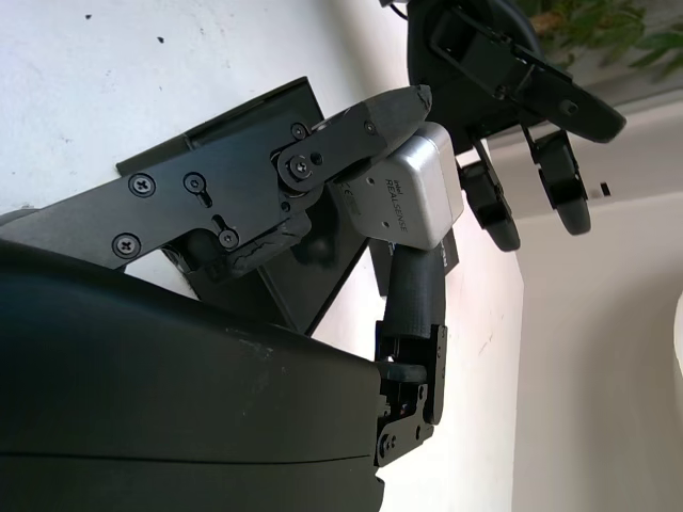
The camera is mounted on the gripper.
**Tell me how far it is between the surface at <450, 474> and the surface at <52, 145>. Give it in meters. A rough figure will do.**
~0.39 m

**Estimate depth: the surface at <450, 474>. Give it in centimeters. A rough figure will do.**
Somewhere near 39 cm.

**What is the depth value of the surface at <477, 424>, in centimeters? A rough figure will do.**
The camera is 49 cm from the surface at <477, 424>.

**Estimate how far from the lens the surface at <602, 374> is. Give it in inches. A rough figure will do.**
The surface at <602, 374> sits about 32 in away.

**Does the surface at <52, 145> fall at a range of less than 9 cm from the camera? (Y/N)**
N

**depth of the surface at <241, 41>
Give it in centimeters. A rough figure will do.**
It's roughly 21 cm from the lens.

